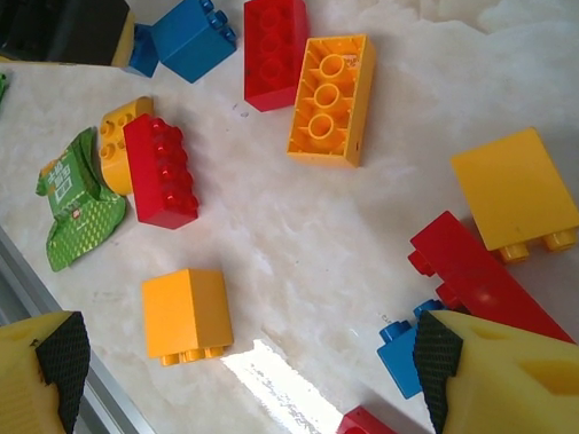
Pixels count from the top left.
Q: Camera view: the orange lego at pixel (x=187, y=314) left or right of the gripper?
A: Left.
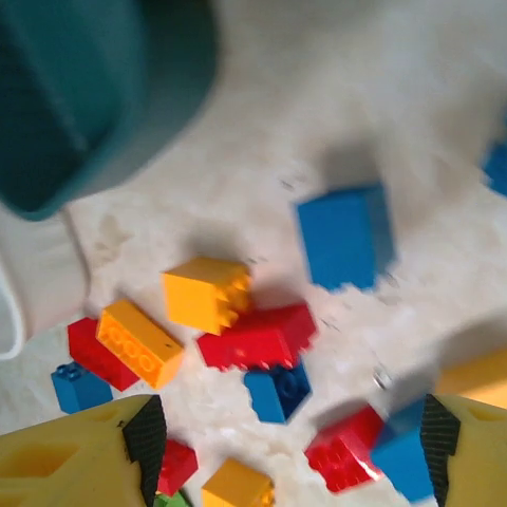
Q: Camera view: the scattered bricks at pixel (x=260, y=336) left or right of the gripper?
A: Left.
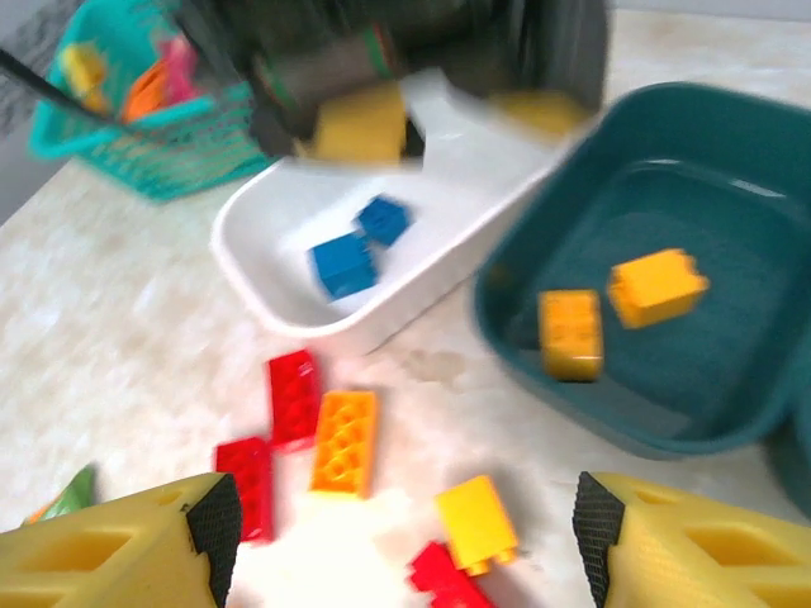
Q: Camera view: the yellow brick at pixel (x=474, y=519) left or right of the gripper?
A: Right.
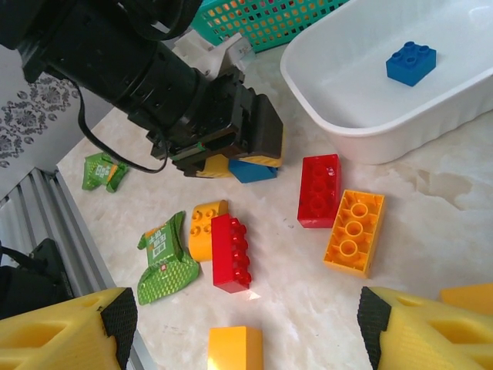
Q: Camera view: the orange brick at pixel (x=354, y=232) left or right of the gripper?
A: Right.
